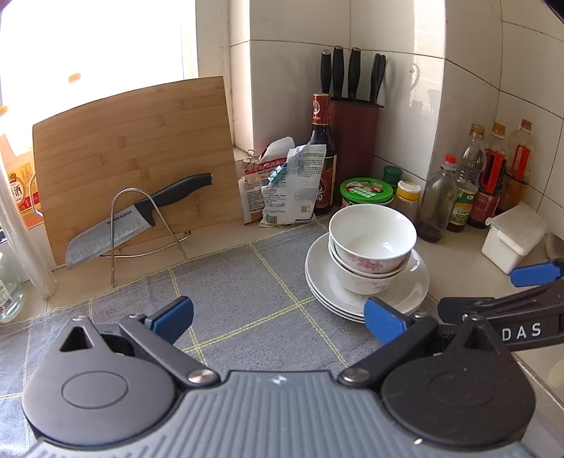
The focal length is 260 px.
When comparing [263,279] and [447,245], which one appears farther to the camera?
[447,245]

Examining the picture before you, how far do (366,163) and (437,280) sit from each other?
0.944ft

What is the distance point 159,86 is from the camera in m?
0.34

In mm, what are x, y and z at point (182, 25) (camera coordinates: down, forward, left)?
(-499, 441, 230)

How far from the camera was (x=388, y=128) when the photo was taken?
1.623ft

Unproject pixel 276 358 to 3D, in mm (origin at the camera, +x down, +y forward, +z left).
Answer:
(145, 288, 3)

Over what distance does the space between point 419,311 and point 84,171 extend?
1.826 ft

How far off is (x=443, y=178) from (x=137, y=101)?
540 millimetres

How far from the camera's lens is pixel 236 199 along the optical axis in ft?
1.42

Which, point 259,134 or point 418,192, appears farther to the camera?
point 259,134

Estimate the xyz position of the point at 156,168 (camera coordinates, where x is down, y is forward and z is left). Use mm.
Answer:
(-107, 373, 193)

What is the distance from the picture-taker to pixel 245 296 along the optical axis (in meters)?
0.37

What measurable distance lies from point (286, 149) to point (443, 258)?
37.0 cm

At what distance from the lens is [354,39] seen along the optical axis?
466 mm

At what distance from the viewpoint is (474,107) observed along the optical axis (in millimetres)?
393

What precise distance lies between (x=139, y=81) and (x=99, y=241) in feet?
1.29

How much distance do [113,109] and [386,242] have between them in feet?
1.52

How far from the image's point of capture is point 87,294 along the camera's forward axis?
1.157 feet

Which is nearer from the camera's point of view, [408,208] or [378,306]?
[378,306]

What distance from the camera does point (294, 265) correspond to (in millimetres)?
420

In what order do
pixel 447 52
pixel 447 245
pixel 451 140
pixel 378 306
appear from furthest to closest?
pixel 447 245 > pixel 451 140 > pixel 447 52 > pixel 378 306

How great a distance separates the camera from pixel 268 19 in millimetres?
378

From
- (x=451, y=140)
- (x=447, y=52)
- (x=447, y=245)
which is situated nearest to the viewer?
(x=447, y=52)
